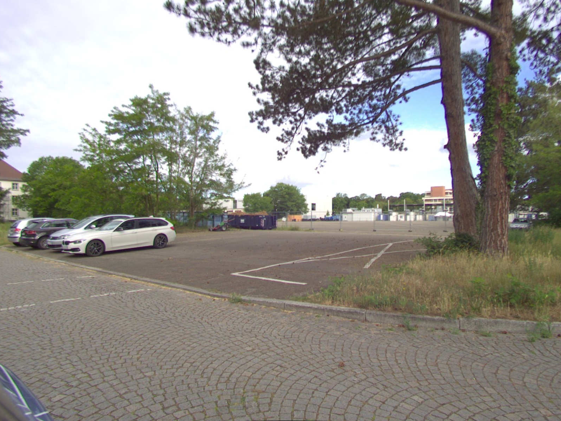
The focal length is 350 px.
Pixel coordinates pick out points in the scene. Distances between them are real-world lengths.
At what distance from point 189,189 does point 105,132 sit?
6.93m

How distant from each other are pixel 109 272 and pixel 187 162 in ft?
63.9

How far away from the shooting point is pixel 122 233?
1477cm

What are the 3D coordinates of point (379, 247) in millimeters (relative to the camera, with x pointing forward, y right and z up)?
(14433, 4100, -1514)

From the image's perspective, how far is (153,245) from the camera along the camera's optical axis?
15851 millimetres

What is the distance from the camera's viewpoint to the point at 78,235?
569 inches

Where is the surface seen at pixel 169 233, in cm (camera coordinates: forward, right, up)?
(1646, -515, -106)

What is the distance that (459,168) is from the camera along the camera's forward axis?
1035cm

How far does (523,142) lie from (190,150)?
22.1 m

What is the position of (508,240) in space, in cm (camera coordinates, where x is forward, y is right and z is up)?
(906, 601, -77)

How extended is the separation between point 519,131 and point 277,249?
9.34 metres

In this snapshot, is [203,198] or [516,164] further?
[203,198]

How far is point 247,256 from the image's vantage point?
12.7 metres

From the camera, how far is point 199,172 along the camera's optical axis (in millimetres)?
31030

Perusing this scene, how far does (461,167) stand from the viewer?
10.3 m

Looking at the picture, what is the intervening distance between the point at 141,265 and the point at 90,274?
1473 mm

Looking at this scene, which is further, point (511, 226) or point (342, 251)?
point (342, 251)

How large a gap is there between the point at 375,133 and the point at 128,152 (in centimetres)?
1833

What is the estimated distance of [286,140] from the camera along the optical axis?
567 inches

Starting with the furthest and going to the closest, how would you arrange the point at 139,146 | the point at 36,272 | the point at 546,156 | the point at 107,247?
the point at 546,156, the point at 139,146, the point at 107,247, the point at 36,272

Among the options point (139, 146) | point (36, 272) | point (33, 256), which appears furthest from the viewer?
point (139, 146)

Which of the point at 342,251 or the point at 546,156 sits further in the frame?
the point at 546,156

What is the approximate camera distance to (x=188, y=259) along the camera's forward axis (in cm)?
1249
